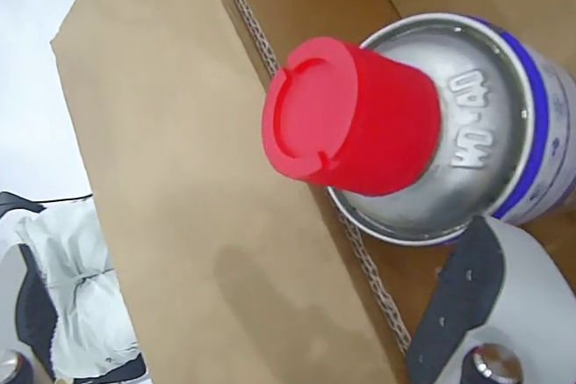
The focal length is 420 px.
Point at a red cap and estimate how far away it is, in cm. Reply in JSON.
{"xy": [350, 119], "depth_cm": 8.9}
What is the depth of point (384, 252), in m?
0.142
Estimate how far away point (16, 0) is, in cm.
251.0
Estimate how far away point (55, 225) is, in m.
0.838
